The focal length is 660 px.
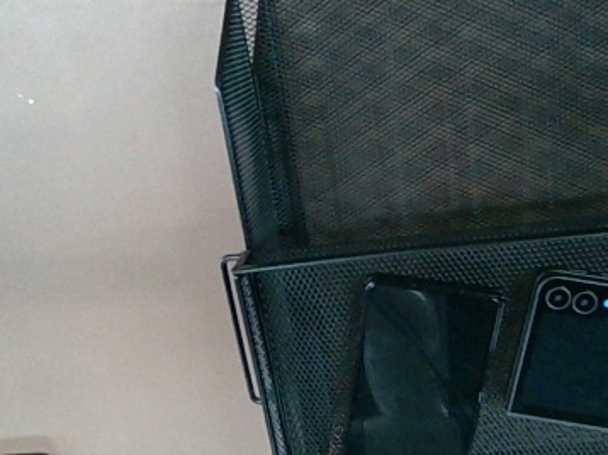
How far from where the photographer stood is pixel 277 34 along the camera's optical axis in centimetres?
43.3

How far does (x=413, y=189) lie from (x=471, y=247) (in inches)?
6.17

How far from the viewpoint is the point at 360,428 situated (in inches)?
14.11

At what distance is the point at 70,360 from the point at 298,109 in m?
0.28

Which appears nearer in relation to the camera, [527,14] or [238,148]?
[238,148]

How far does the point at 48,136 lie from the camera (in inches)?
18.99

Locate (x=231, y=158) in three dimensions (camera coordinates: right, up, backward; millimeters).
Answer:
(-35, 34, -329)

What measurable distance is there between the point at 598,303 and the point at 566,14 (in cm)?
19.4

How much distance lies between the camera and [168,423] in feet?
1.78

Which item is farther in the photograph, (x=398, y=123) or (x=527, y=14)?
(x=398, y=123)

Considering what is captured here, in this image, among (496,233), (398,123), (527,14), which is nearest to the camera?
(496,233)

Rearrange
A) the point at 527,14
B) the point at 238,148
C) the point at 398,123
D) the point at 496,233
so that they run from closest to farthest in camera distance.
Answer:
the point at 496,233 → the point at 238,148 → the point at 527,14 → the point at 398,123

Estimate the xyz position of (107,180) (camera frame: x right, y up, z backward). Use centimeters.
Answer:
(-14.1, 3.4, -48.6)

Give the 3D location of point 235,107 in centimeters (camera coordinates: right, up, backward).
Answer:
(-3.4, 6.1, -33.7)

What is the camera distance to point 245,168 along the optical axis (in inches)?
13.64

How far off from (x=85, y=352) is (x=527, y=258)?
1.202 feet

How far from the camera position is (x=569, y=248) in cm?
31.4

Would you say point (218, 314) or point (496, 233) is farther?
point (218, 314)

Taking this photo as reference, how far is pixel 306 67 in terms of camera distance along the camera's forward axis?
1.434 feet

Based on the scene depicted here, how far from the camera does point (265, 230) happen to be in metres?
0.37

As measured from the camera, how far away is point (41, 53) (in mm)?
465

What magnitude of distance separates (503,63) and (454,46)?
34 millimetres

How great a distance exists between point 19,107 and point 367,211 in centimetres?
25.8
